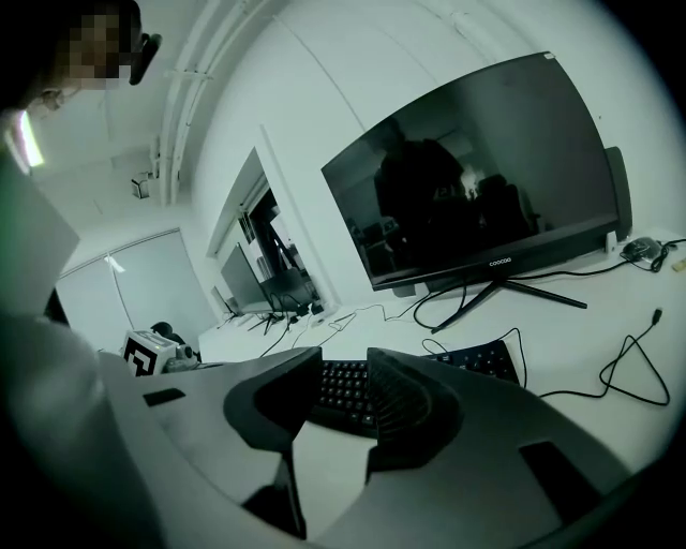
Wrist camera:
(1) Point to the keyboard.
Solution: (x=483, y=360)
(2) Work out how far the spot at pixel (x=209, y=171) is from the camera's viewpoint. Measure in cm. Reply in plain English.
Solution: 124.0 centimeters or so.
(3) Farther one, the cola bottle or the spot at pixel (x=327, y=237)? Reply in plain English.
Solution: I can't spot any cola bottle.
